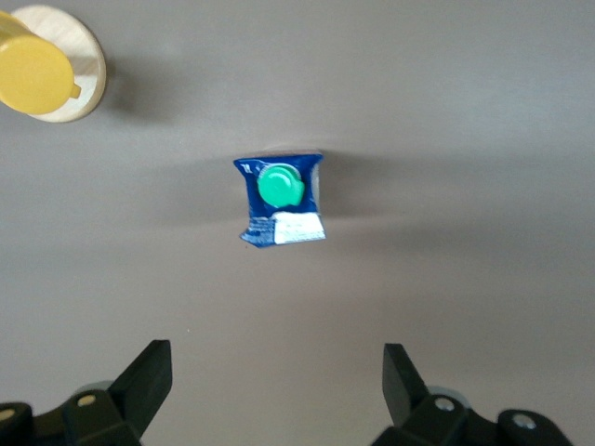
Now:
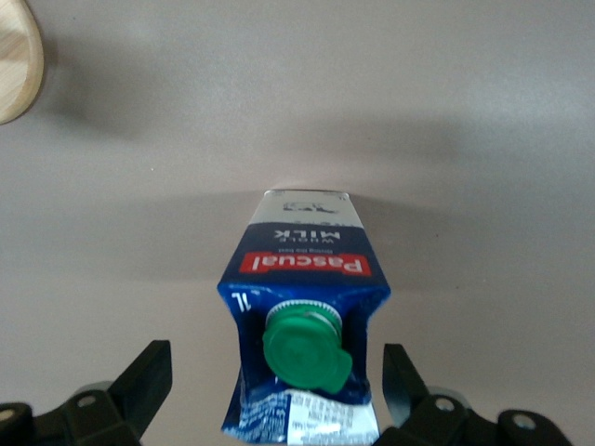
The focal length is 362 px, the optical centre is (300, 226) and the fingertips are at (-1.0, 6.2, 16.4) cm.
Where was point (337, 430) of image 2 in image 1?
[301, 231]
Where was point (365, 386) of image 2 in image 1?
[314, 203]
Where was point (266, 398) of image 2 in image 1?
[262, 217]
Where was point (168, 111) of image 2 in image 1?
[190, 101]
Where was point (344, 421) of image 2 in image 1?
[304, 225]
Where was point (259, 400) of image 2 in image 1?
[258, 216]
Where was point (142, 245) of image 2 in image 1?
[177, 198]
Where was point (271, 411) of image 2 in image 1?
[265, 228]
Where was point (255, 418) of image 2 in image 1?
[257, 229]
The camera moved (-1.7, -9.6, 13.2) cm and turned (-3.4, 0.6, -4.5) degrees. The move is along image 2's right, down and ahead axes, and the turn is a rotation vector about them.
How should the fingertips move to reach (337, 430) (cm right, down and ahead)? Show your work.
Match in image 1: (301, 231)
Lens distortion: small
Without the rotation = (301, 231) rotated by (3.4, -0.6, 4.5) degrees = (298, 209)
Disparity in y = 209 - 430 = -221 px
Pixels from centre = 209 - 226 = -17 px
Depth = (focal length * move down - pixels from centre * move ahead) / disparity = (362 * (-9.6) - (-17) * 13.2) / (-221) = (-3475.2 - (-224.4)) / (-221) = -3250.8 / (-221) = 14.7 cm
Right of the camera = (x - centre x) * depth / focal length = (337 - 300) * 14.7 / 362 = 1.5 cm
Down from the camera = (y - centre y) * depth / focal length = (430 - 226) * 14.7 / 362 = 8.3 cm
From the fingertips = (right, down, depth) - fingertips = (1.5, 8.3, 14.7) - (-1.0, 6.2, 16.4) = (2.5, 2.1, -1.7) cm
Between the fingers? no
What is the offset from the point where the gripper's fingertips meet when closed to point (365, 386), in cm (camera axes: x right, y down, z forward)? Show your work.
Match in image 1: (314, 203)
Lens distortion: small
Without the rotation = (314, 203) rotated by (3.4, -0.6, 4.5) degrees = (313, 182)
Disparity in y = 182 - 386 = -204 px
Pixels from centre = 182 - 226 = -44 px
Depth = (focal length * move down - pixels from centre * move ahead) / disparity = (362 * (-9.6) - (-44) * 13.2) / (-204) = (-3475.2 - (-580.8)) / (-204) = -2894.4 / (-204) = 14.2 cm
Right of the camera = (x - centre x) * depth / focal length = (365 - 300) * 14.2 / 362 = 2.5 cm
Down from the camera = (y - centre y) * depth / focal length = (386 - 226) * 14.2 / 362 = 6.3 cm
From the fingertips = (right, down, depth) - fingertips = (2.5, 6.3, 14.2) - (-1.0, 6.2, 16.4) = (3.5, 0.1, -2.2) cm
Between the fingers? maybe
